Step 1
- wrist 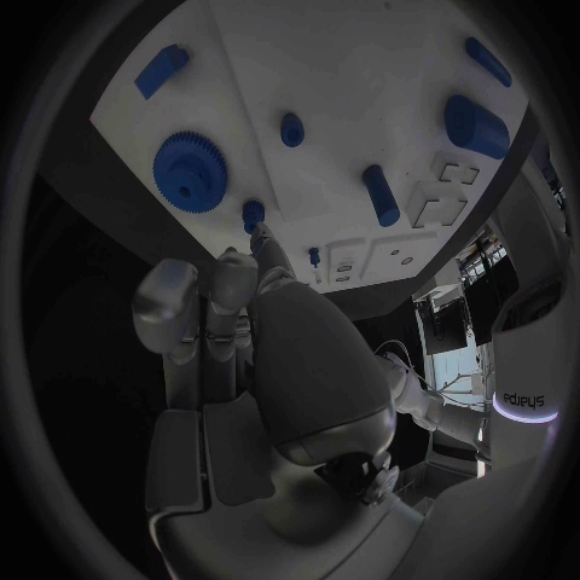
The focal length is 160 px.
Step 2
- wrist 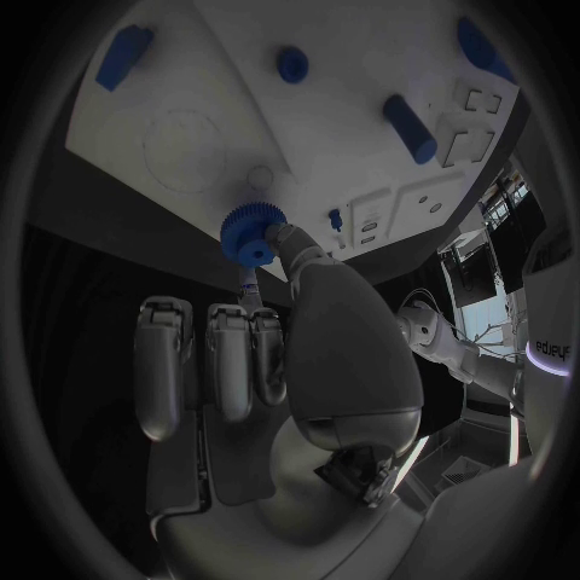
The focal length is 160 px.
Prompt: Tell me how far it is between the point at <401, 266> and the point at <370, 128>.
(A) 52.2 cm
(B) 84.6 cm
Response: (A) 52.2 cm

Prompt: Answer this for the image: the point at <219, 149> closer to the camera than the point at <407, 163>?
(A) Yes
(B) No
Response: (A) Yes

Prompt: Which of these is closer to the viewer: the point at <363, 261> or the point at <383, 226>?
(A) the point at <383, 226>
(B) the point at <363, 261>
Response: (A) the point at <383, 226>

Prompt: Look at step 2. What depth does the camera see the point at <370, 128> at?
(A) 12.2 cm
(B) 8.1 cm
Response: (B) 8.1 cm

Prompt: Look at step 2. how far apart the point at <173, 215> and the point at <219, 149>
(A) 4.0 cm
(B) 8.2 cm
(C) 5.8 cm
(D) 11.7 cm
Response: (B) 8.2 cm

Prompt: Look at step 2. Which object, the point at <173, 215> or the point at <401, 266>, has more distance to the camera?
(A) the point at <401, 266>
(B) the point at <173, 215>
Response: (A) the point at <401, 266>

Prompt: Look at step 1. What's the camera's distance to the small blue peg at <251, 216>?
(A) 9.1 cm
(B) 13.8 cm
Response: (B) 13.8 cm

